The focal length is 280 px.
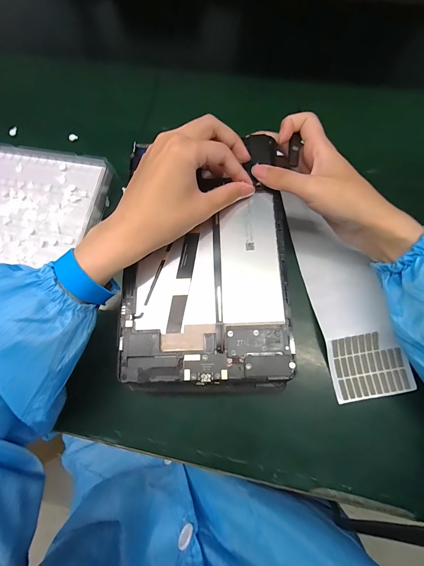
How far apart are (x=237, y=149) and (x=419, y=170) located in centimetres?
32.9

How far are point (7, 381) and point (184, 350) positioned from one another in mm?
133

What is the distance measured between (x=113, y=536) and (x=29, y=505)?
0.399 ft

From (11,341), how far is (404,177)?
541mm

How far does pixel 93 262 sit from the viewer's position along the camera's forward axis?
0.22 meters

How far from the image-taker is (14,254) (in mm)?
331

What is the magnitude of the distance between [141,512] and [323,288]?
324mm

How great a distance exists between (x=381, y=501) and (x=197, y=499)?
17.9 centimetres

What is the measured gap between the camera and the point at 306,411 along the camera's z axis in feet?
0.96

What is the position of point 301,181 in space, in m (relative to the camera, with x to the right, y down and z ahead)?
(0.079, -0.089, 0.247)

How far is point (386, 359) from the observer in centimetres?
29.4

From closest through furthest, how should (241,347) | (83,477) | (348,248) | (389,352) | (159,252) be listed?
(241,347) → (159,252) → (389,352) → (348,248) → (83,477)

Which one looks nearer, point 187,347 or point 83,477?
point 187,347

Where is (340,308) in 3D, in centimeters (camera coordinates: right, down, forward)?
(13.9, 2.8, 30.5)

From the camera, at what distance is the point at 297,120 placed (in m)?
0.28

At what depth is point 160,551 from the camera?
10.37 inches

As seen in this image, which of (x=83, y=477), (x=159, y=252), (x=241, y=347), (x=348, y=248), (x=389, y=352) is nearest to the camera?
(x=241, y=347)

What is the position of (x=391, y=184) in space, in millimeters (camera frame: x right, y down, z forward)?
(288, -157, 451)

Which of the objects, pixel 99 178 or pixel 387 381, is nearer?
pixel 387 381

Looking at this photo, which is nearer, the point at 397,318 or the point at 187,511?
the point at 397,318

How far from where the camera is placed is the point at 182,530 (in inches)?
10.58

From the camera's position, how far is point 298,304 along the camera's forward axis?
313mm

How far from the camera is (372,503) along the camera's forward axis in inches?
10.36
